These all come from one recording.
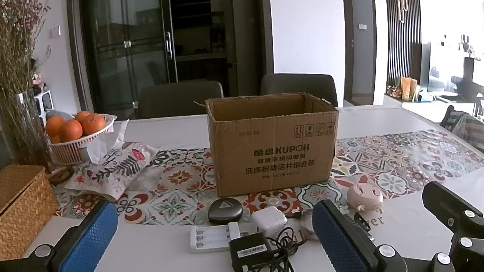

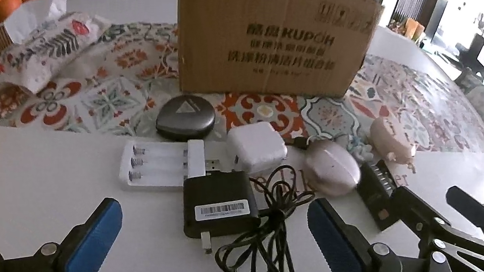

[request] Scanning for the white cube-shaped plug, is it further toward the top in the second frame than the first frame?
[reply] yes
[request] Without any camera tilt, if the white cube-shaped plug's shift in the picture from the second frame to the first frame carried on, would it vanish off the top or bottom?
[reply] bottom
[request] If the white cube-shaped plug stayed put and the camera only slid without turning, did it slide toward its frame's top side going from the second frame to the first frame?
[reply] yes
